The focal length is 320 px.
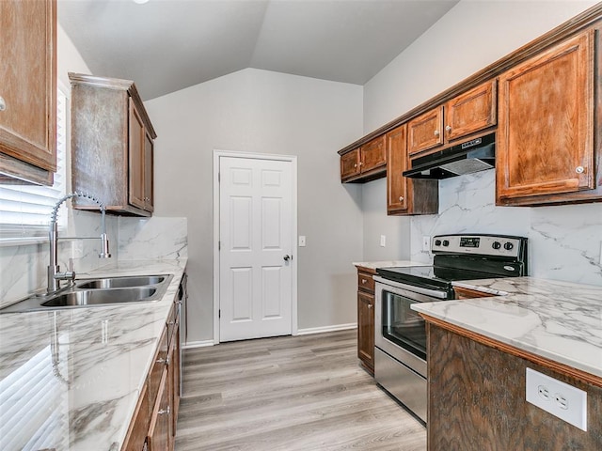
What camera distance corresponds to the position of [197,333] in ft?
11.2

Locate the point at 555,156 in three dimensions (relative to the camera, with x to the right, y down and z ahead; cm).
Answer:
(121, -33, 150)

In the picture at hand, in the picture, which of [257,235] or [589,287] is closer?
[589,287]

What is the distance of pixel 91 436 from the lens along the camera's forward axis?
51 centimetres

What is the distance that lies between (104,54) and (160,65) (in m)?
0.51

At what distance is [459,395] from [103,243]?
1.75 meters

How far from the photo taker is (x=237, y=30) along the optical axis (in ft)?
8.79

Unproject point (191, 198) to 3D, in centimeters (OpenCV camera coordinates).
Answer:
(-119, -29, 342)

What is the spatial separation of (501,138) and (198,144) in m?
2.84

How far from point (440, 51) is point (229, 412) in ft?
11.0

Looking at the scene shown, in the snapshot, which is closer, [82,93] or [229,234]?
[82,93]

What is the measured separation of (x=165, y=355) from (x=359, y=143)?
2.75m

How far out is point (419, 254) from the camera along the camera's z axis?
2.91 metres

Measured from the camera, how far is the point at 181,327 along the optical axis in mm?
2283

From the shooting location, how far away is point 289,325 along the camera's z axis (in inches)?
146

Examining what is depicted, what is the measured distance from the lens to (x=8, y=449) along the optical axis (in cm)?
47

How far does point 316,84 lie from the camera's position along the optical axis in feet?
12.7

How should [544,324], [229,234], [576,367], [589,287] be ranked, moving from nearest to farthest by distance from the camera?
[576,367] → [544,324] → [589,287] → [229,234]

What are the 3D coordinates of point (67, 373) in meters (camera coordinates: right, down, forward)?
(-0.53, 0.34, 0.72)

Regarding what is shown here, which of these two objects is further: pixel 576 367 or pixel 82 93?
pixel 82 93

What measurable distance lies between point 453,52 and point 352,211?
6.37 feet

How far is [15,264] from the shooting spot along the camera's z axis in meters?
1.43

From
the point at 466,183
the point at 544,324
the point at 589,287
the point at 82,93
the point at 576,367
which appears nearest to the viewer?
the point at 576,367
